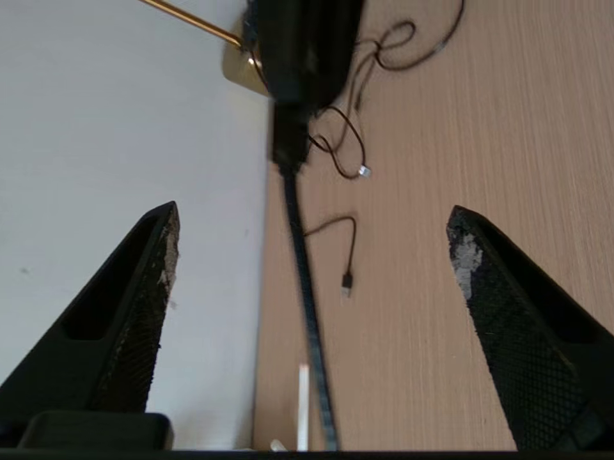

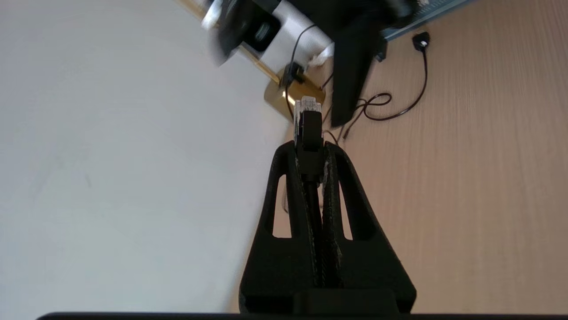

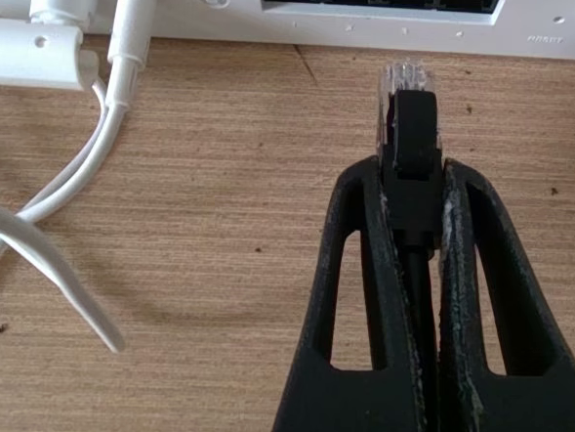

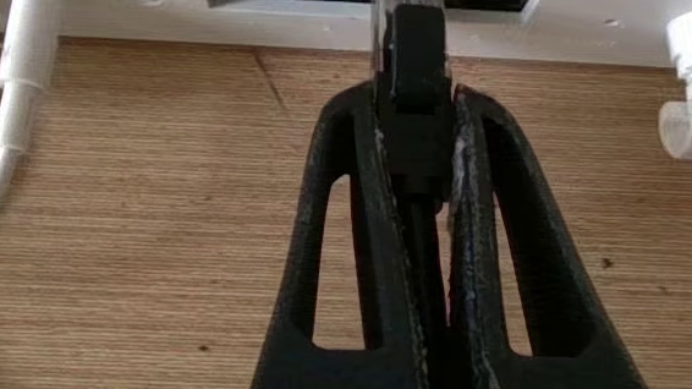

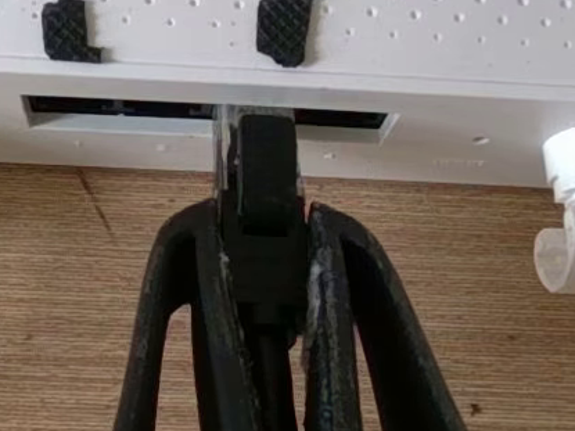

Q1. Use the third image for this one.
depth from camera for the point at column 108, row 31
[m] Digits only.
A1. 0.167

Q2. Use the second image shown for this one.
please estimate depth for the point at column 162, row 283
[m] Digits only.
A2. 0.497

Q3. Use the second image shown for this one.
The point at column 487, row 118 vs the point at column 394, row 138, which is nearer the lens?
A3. point at column 487, row 118

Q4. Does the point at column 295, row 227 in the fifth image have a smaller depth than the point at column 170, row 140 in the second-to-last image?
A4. yes

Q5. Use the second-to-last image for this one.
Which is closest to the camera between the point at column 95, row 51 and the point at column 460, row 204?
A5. point at column 460, row 204

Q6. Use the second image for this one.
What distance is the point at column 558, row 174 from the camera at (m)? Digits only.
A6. 0.306

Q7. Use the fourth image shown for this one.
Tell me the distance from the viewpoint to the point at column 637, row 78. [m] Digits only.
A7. 0.152

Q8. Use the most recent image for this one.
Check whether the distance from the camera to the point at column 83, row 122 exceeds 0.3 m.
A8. no

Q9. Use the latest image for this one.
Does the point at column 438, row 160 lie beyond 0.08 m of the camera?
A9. yes

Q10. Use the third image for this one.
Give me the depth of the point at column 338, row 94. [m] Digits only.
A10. 0.158

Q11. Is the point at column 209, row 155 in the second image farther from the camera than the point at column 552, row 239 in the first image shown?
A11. yes

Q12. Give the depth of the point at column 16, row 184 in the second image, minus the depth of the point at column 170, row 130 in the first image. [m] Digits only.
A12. -0.208

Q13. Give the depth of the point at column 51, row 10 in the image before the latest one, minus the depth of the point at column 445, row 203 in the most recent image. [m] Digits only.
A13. -0.030

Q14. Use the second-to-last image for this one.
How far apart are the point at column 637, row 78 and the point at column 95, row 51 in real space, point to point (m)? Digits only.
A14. 0.104

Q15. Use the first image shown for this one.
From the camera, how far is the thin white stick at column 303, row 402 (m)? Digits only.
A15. 0.506

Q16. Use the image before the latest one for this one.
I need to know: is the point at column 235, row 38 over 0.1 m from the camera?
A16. yes

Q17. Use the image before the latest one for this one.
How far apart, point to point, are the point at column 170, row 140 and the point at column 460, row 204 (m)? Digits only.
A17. 0.063

